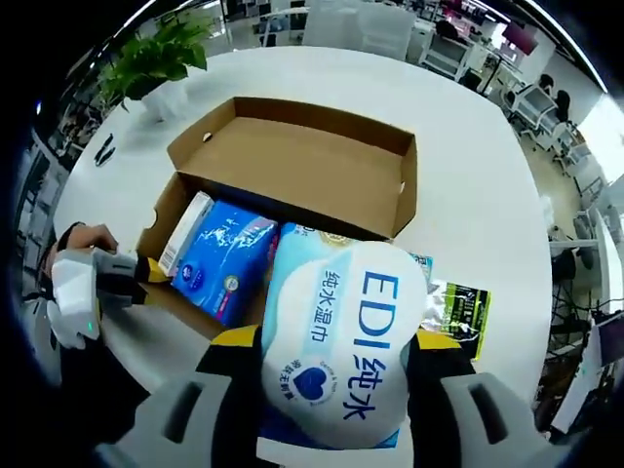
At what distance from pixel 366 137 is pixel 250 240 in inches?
8.26

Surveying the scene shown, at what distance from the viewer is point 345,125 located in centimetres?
26.2

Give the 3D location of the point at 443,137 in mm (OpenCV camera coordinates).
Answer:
(273, -233, 381)

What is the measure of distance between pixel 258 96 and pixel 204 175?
36.2 cm

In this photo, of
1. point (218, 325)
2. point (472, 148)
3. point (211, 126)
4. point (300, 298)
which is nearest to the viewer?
point (300, 298)

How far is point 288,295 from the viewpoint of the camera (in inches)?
3.33

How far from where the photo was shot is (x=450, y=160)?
356 mm

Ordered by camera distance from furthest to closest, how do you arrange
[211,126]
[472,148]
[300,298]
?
[472,148]
[211,126]
[300,298]

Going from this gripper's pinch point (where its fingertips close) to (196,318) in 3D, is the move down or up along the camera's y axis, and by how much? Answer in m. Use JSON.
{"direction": "down", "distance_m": 0.036}

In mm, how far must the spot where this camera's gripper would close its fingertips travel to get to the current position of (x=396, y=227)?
109

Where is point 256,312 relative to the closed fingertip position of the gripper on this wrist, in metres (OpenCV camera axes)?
(-0.103, 0.044, 0.121)

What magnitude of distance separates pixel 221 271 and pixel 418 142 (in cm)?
42.4

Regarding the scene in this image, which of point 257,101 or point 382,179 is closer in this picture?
point 382,179

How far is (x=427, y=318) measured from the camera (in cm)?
24.7

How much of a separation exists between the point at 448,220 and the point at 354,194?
200mm

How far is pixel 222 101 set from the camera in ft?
1.401

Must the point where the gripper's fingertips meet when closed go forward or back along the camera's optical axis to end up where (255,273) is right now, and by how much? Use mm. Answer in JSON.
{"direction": "forward", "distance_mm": 109}

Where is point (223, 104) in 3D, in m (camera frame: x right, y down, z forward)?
(-0.169, -0.220, 0.256)

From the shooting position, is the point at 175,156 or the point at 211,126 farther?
the point at 211,126

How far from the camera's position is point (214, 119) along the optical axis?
254mm

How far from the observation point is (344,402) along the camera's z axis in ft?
0.225

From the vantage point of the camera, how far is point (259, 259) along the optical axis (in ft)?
0.767

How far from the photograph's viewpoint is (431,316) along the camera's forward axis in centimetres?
24.7

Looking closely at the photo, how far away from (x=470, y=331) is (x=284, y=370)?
0.303 m

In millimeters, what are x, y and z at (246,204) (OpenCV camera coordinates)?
(-98, -41, 237)

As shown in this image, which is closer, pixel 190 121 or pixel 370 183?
pixel 370 183

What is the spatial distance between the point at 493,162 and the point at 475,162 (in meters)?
0.086
